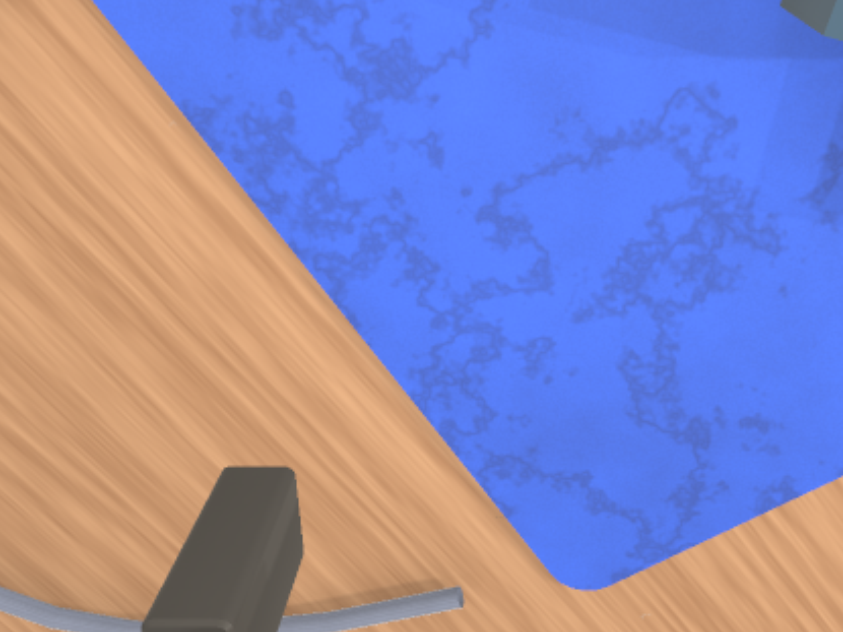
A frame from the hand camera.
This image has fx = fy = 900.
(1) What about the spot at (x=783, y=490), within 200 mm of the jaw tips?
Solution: Yes
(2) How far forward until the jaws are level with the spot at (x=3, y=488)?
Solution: 0.113 m
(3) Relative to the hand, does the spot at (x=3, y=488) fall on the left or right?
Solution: Left
